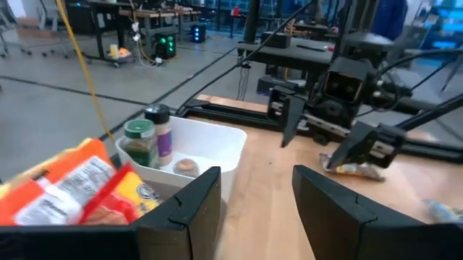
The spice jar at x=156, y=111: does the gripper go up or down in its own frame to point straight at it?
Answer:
Down
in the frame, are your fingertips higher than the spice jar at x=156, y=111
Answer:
Nope
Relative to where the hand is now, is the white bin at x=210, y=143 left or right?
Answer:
Left
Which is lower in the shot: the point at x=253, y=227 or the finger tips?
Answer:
The point at x=253, y=227
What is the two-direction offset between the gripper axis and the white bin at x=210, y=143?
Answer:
Left 5.8 cm / down 12.4 cm
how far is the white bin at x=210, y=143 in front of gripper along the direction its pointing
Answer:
About 33.2 cm
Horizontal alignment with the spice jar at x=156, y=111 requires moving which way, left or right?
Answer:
Left
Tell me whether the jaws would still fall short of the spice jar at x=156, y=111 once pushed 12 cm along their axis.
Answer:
Yep
